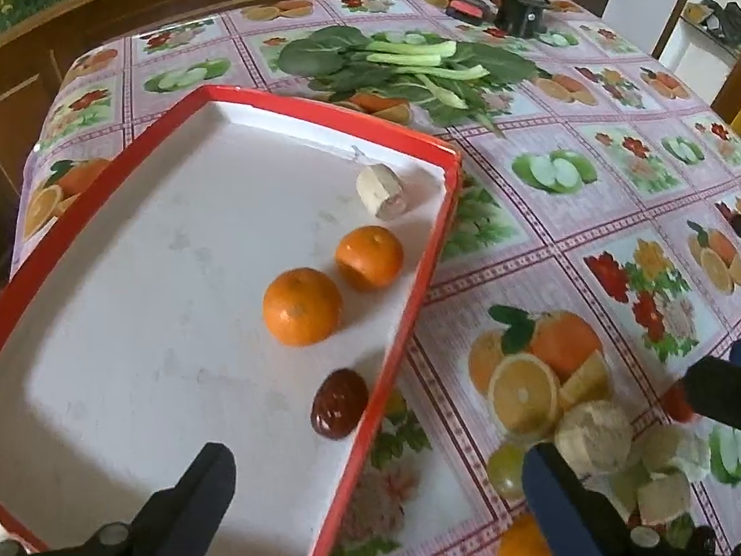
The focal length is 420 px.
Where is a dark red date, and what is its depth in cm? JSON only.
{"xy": [340, 402], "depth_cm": 17.1}
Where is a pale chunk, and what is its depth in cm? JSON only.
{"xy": [379, 191], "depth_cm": 22.5}
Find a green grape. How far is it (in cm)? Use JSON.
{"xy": [504, 466], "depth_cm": 17.3}
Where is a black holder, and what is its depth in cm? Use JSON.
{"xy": [524, 13], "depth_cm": 40.1}
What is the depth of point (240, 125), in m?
0.28
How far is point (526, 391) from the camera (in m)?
0.21
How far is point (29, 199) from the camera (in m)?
0.24
